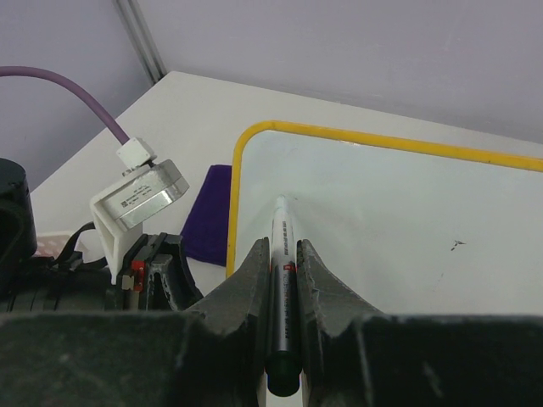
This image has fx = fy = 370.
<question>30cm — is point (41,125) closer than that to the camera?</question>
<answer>no</answer>
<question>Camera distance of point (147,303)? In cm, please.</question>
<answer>22.5cm</answer>
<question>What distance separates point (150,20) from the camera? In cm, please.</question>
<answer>71.6cm</answer>
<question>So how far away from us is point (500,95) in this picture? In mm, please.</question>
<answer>493mm</answer>
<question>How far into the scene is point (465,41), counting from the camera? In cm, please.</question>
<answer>46.4cm</answer>
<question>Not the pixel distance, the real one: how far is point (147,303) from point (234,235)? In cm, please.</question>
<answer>6.8cm</answer>
